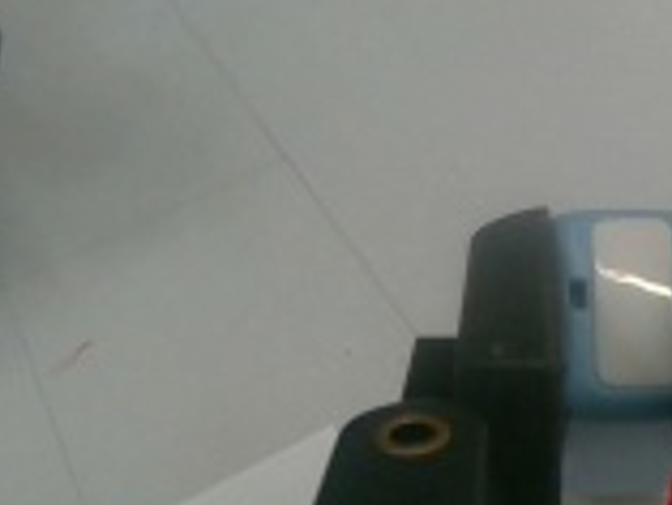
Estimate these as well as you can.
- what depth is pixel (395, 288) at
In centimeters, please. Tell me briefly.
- Seen from the camera, pixel (395, 288) lies at a depth of 27.0cm.
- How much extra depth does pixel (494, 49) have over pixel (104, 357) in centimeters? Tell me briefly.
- Pixel (494, 49) is farther from the camera than pixel (104, 357) by 6.2cm.
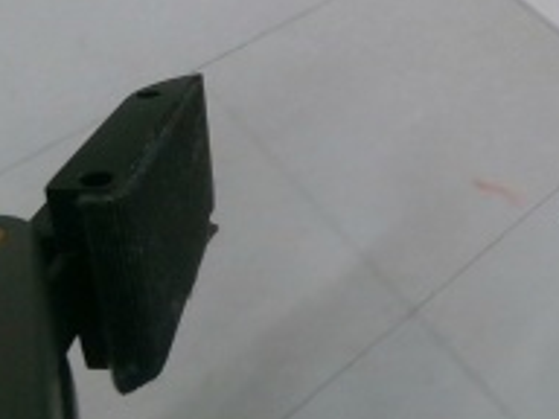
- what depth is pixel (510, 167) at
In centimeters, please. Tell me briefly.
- Seen from the camera, pixel (510, 167) lies at a depth of 16.5cm.
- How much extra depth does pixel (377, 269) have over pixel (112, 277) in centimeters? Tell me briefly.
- Pixel (377, 269) is farther from the camera than pixel (112, 277) by 7.4cm.
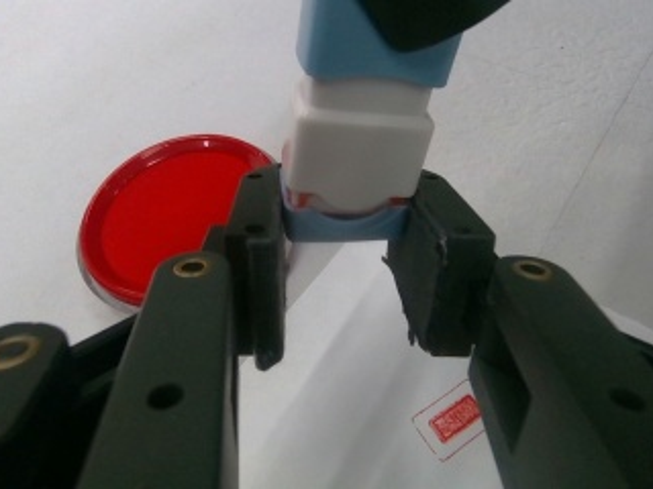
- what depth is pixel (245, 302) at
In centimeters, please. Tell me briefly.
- Seen from the camera, pixel (245, 302) lies at a depth of 7.9cm.
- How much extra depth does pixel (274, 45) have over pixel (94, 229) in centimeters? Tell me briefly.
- Pixel (274, 45) is farther from the camera than pixel (94, 229) by 7.8cm.
